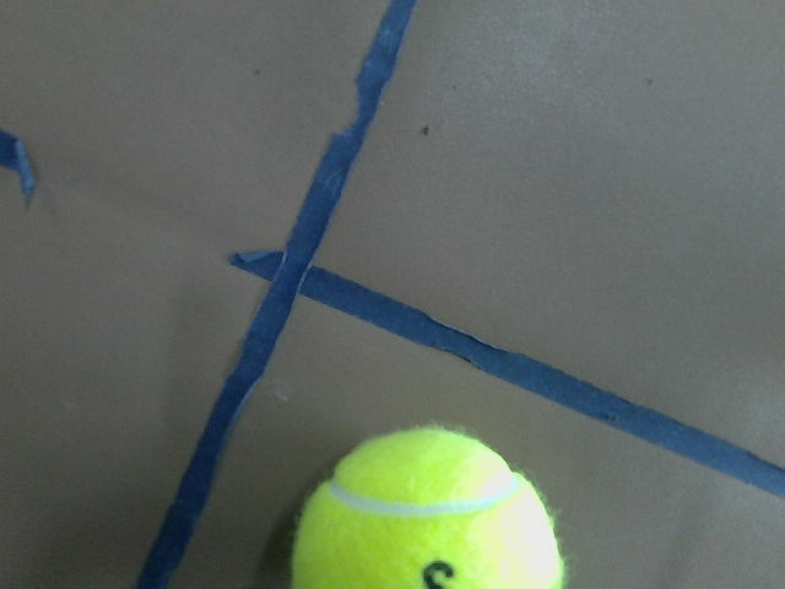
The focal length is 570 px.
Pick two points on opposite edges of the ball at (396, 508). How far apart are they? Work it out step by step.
Actual size ~ 6.1 cm
Endpoints: (304, 508), (545, 508)
Size in the image = 545 - 304 = 241 px
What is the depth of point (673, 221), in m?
0.184
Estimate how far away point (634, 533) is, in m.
0.187
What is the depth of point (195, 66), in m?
0.176
